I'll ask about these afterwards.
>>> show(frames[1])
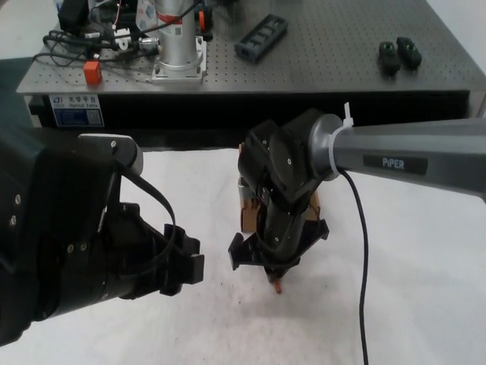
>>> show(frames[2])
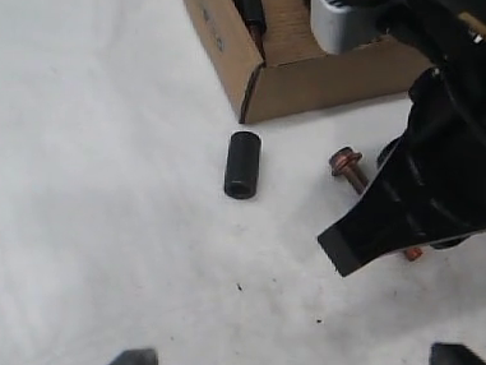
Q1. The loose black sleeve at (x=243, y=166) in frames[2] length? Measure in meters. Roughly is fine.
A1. 0.04 m

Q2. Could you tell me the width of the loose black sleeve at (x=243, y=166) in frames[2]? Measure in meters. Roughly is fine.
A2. 0.02 m

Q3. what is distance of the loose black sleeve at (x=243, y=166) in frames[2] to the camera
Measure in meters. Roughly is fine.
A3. 0.33 m

